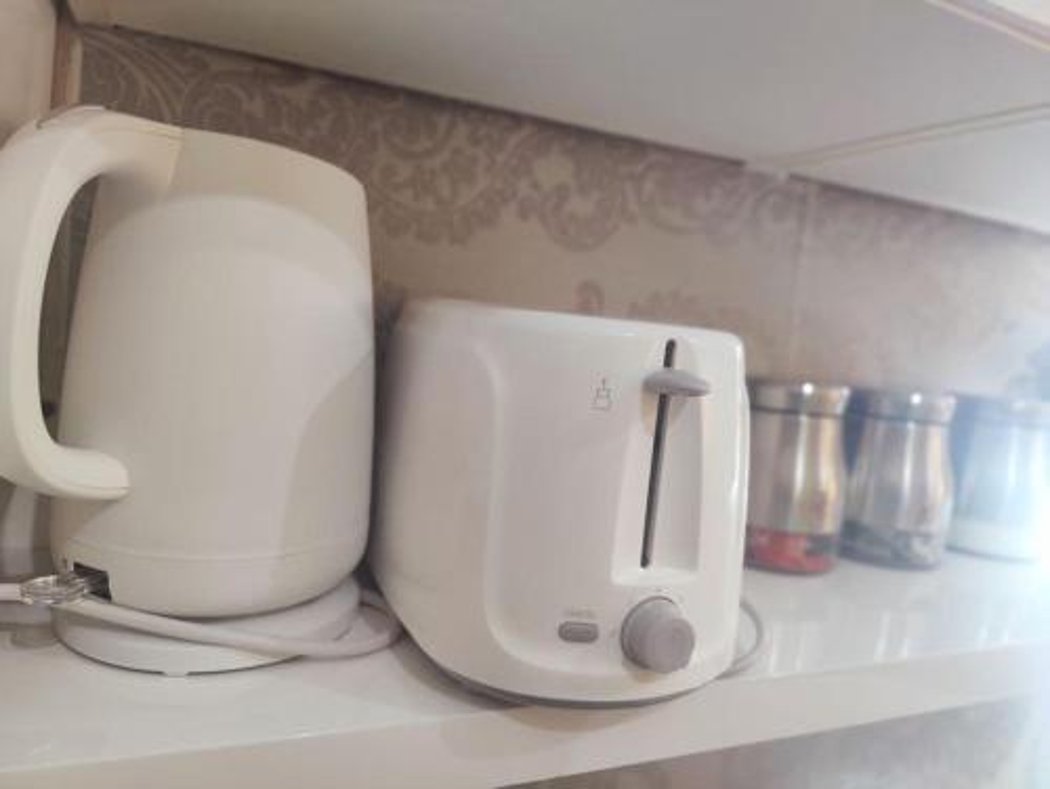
[request] So how far away from us is the toaster control knob at (658, 636) in this picture? Give it in cm.
[reply] 47.7
[request] Please work out how wide the toaster slot at (656, 460) is. Give it in cm.
[reply] 0.5
[request] Before I do anything, I need to know how wide the white toaster at (561, 498) is. Give it in cm.
[reply] 18.9
